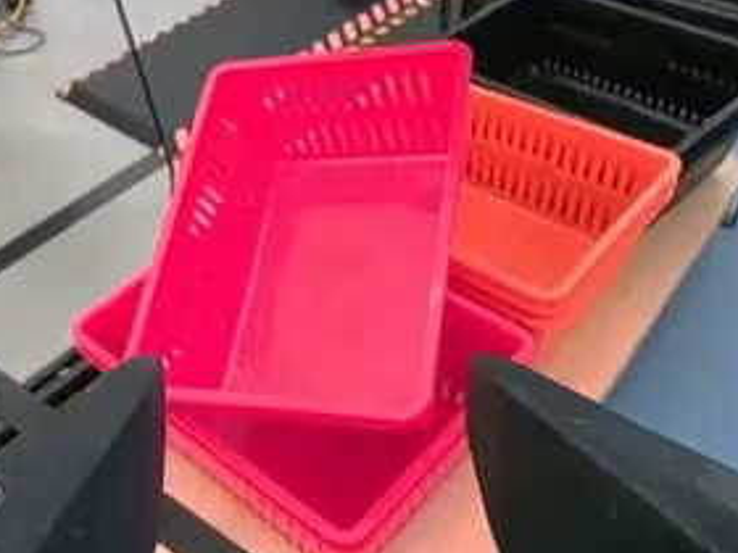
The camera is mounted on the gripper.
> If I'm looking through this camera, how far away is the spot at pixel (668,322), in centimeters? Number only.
48.6
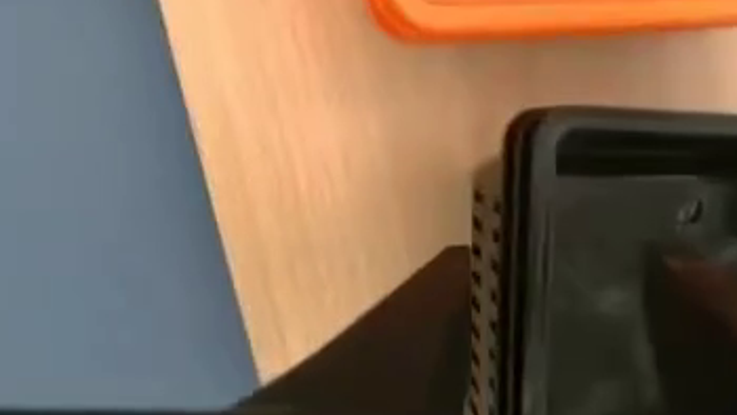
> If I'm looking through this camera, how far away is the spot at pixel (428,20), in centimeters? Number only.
11.5
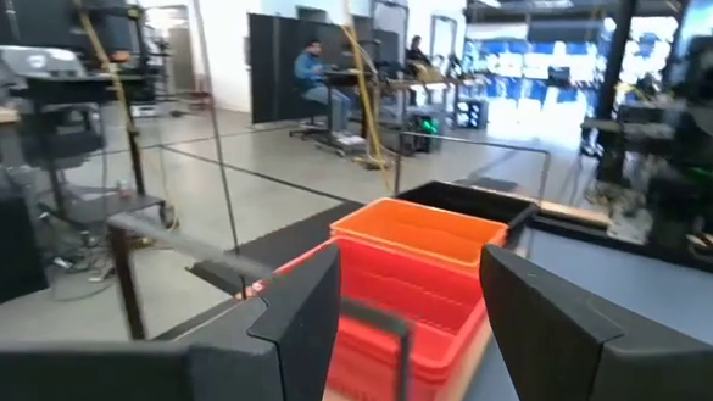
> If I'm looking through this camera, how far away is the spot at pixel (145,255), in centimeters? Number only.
222.8
